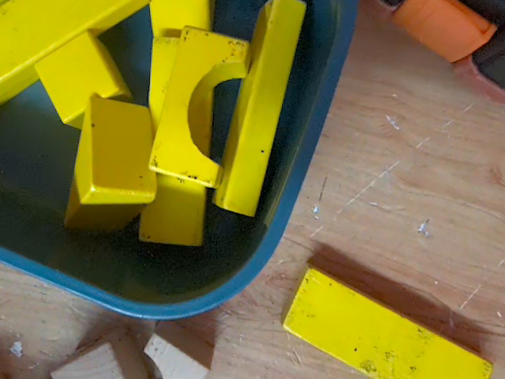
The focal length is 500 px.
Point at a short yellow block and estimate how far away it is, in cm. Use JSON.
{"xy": [354, 327], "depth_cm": 22.7}
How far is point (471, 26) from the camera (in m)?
0.193
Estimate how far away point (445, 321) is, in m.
0.238
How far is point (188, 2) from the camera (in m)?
0.230
